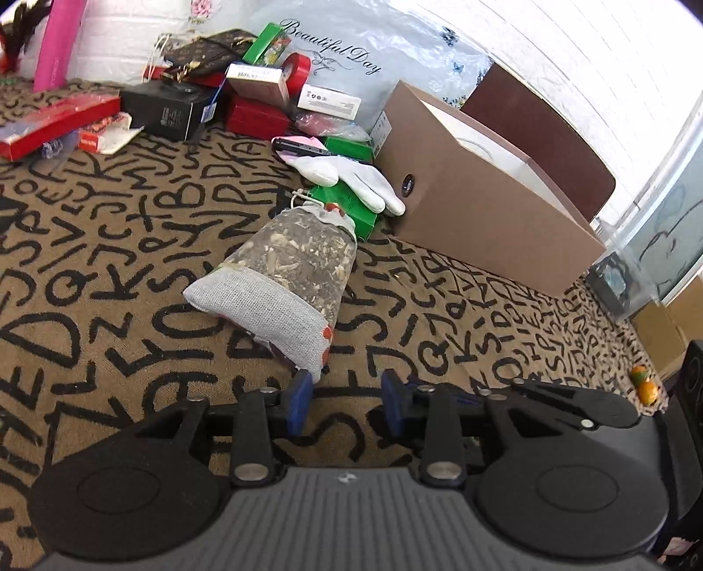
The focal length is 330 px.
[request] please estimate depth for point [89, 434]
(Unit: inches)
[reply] Point [89, 434] lies at roughly 4.1 inches from the camera.
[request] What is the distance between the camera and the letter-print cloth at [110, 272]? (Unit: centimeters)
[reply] Looking through the camera, the letter-print cloth at [110, 272] is about 16.6 centimeters away.
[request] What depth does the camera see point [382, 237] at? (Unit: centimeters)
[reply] Relative to the camera, point [382, 237] sits at a depth of 30.9 centimeters.
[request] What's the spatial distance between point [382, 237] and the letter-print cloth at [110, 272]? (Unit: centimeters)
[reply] A straight line from point [382, 237] to the letter-print cloth at [110, 272] would be 23.6 centimeters long.
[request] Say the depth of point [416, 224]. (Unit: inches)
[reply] Point [416, 224] appears at a camera distance of 12.5 inches.
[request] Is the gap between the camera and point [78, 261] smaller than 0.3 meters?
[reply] yes
